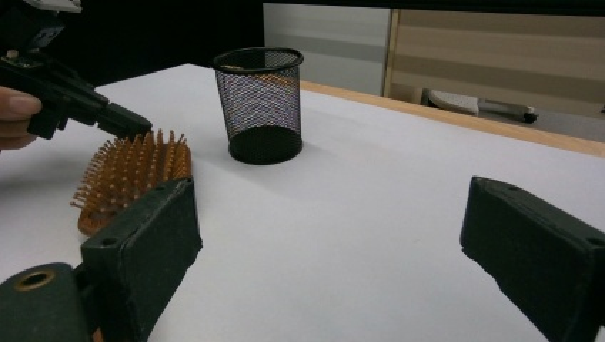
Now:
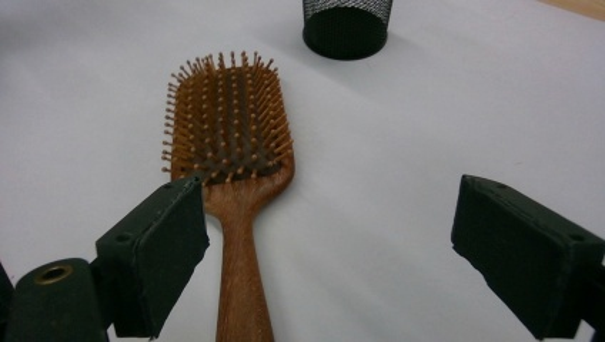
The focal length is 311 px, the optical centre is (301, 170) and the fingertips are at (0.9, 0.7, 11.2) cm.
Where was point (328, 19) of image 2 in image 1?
[249, 135]
